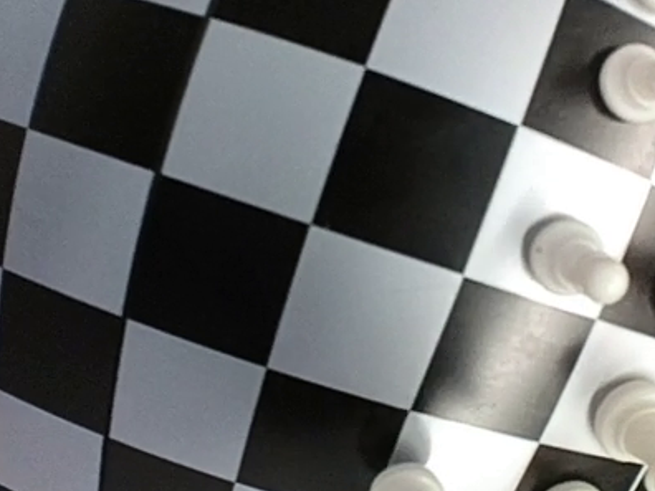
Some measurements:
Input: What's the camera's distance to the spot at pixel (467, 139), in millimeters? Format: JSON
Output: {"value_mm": 102}
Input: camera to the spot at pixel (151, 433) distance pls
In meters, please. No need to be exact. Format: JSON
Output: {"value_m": 0.12}
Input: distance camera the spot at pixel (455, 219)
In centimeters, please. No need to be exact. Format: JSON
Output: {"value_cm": 11}
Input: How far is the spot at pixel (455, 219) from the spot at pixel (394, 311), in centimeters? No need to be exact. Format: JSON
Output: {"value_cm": 2}
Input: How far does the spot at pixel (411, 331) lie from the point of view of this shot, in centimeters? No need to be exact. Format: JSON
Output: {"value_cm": 11}
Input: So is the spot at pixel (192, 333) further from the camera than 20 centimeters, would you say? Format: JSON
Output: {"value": false}
